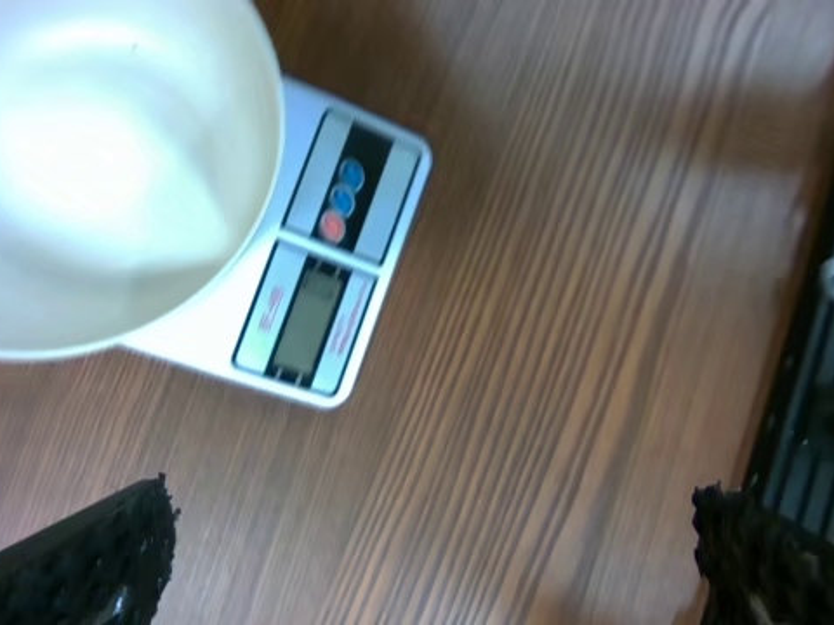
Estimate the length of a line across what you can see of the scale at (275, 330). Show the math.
Real span ≈ 15.3 cm
Opposite edges: (232, 381), (351, 105)
Span in pixels = √((351 − 232)² + (381 − 105)²) = 301 px
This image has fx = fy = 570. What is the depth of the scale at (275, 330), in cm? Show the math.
Depth = focal length × real span ÷ span in pixels = 570 × 15.3 ÷ 301 = 29.0 cm
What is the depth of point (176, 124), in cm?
26.9
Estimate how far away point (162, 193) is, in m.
0.268
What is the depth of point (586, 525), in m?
0.342
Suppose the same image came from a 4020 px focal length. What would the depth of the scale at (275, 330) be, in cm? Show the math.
Depth = focal length × real span ÷ span in pixels = 4020 × 15.3 ÷ 301 = 204.3 cm
